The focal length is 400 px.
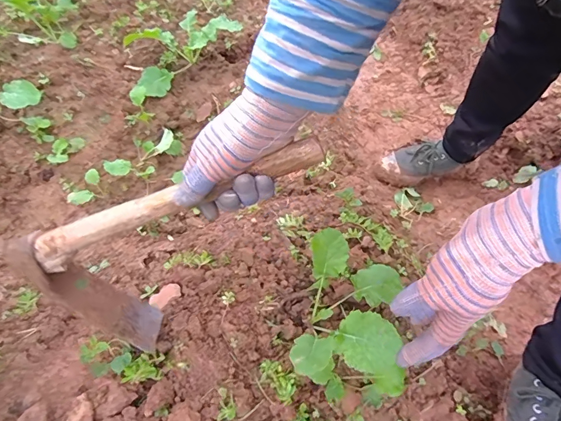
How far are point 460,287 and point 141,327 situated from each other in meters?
0.417

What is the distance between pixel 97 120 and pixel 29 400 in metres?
0.648

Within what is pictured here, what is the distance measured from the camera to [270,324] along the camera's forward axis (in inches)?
22.45

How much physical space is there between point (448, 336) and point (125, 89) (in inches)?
36.35

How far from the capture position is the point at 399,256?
2.308 feet

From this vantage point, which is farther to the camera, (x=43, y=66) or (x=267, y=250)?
(x=43, y=66)

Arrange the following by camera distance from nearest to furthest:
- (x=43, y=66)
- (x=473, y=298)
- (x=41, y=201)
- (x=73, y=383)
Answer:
1. (x=473, y=298)
2. (x=73, y=383)
3. (x=41, y=201)
4. (x=43, y=66)

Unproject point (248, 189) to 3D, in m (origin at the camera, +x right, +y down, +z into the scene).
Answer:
(-0.030, -0.020, 0.378)

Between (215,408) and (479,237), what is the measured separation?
392 mm

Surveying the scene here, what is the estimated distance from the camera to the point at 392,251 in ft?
2.317

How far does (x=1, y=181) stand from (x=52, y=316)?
0.436 meters

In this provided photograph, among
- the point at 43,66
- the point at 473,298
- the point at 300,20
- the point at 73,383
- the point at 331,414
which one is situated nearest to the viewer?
the point at 473,298

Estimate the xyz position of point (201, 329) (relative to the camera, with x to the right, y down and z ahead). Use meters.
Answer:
(-0.112, 0.168, 0.568)

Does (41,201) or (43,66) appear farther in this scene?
(43,66)

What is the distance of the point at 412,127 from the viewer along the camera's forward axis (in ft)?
3.733

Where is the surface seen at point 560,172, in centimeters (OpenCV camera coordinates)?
(18.9, -2.6, 25.9)

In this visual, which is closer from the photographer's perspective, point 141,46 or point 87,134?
point 87,134

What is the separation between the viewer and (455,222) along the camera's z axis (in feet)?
2.864

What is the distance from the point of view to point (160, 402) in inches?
19.95

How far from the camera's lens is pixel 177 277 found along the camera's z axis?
24.19 inches

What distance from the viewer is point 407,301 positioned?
1.034 ft

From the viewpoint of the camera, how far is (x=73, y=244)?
0.437 m

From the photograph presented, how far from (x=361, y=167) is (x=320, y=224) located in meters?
0.355
